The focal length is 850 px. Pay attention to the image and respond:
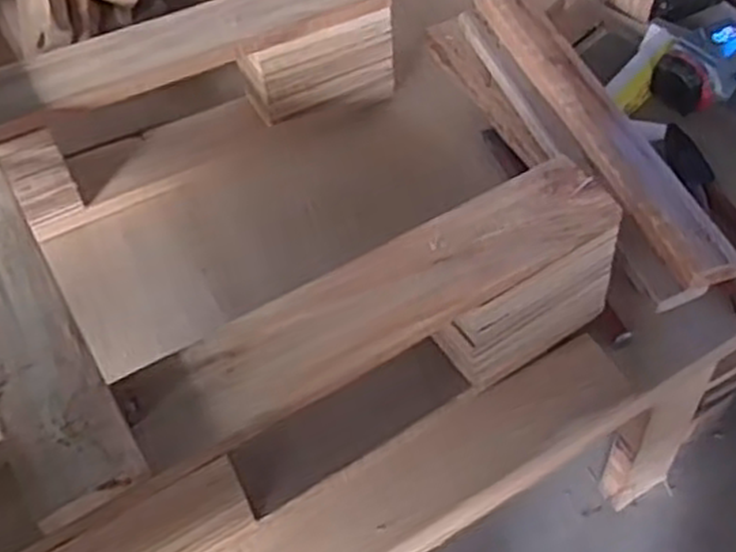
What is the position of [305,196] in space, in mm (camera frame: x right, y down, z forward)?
(-49, -68, 732)

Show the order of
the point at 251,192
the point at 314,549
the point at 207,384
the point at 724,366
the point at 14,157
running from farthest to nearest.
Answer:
the point at 724,366 → the point at 251,192 → the point at 14,157 → the point at 314,549 → the point at 207,384

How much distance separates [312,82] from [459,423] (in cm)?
32.3

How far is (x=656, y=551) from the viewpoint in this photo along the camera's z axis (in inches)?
44.91

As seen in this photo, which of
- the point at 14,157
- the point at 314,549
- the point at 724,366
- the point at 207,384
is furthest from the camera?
the point at 724,366

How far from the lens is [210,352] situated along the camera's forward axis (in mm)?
492

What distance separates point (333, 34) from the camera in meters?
0.70

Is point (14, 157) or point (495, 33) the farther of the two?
point (495, 33)

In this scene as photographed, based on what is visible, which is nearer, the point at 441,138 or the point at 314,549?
the point at 314,549

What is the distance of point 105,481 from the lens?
43.6cm

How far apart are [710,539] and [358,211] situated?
776mm

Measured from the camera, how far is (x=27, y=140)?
63.7 centimetres

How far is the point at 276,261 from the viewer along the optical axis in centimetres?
69.3

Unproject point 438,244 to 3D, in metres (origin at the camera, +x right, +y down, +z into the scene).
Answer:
(0.044, -0.020, 0.522)

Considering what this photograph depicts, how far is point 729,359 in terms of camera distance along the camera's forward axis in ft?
3.49

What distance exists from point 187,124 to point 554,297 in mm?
375

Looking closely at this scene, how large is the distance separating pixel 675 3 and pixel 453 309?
499 mm

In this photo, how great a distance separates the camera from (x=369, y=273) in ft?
1.68

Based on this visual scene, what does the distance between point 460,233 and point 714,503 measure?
2.824 ft

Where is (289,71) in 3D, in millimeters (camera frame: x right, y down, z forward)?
(-63, -170, 713)

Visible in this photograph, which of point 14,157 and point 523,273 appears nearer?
point 523,273

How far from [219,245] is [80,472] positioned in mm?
283

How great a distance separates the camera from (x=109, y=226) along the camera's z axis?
715 millimetres
